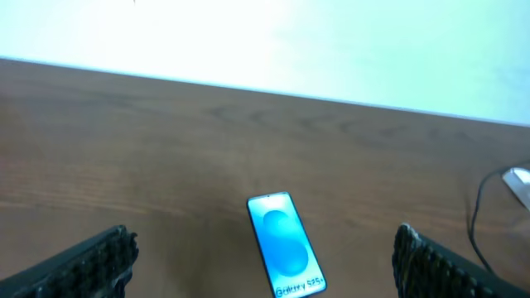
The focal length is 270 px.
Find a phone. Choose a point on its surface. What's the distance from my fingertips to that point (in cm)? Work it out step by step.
Where the fingertips would meet: at (264, 244), depth ≈ 9.5 cm
Phone: at (296, 281), depth ≈ 35.4 cm
Forward = object depth - fingertip depth = 35.4 - 9.5 = 25.9 cm
Right of the fingertips ≈ 4.0 cm
Down from the fingertips ≈ 14.1 cm
Straight-line distance = √(forward² + right² + down²) = √(25.9² + 4.0² + 14.1²) = 29.8 cm
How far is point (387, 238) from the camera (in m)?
0.432
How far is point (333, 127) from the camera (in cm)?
60.6
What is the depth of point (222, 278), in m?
0.348
